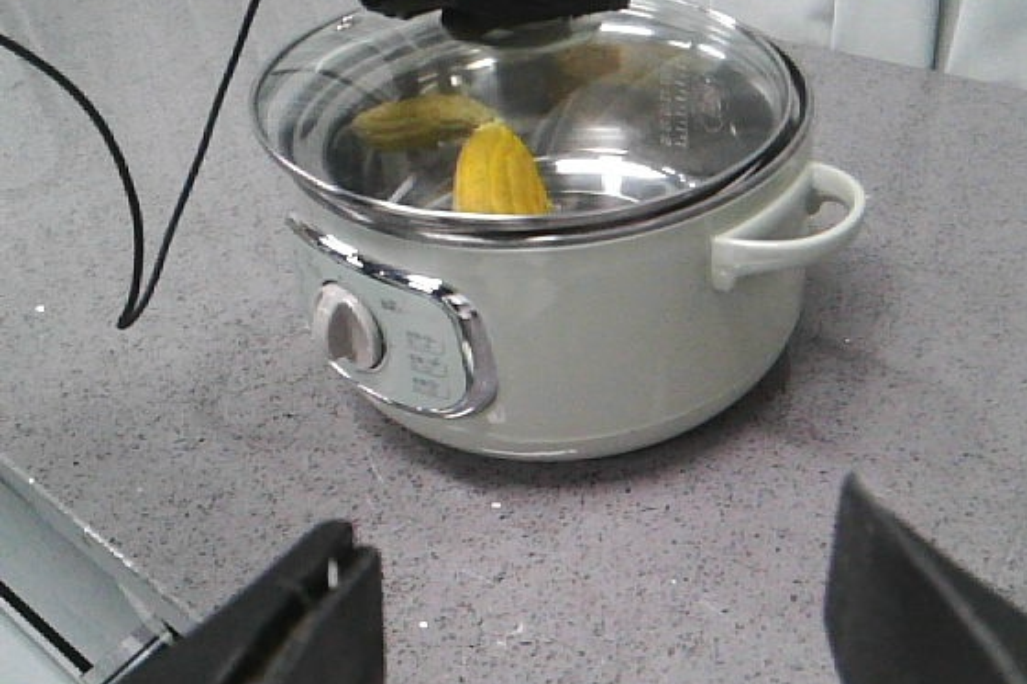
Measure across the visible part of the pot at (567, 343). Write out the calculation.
Actual size ≈ 22.6 cm
Edge pixels: (300, 247), (863, 207)
Size in the image = √((863 - 300)² + (247 - 207)²) = 564 px
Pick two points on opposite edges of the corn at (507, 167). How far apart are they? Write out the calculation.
Actual size ≈ 4.2 cm
Edge pixels: (455, 167), (538, 167)
Size in the image = 538 - 455 = 83 px
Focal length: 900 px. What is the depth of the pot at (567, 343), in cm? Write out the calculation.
Distance = focal length × actual size / size in the image = 900 × 22.6 / 564 = 36.1 cm
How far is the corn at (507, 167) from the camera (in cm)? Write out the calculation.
Distance = focal length × actual size / size in the image = 900 × 4.2 / 83 = 45.5 cm
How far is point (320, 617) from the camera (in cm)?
9.5
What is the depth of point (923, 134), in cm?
63.4
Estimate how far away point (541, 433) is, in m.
0.379
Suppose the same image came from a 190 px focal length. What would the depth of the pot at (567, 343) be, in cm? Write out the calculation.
Distance = focal length × actual size / size in the image = 190 × 22.6 / 564 = 7.6 cm
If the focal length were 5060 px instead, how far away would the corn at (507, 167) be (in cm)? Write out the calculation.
Distance = focal length × actual size / size in the image = 5060 × 4.2 / 83 = 256.0 cm
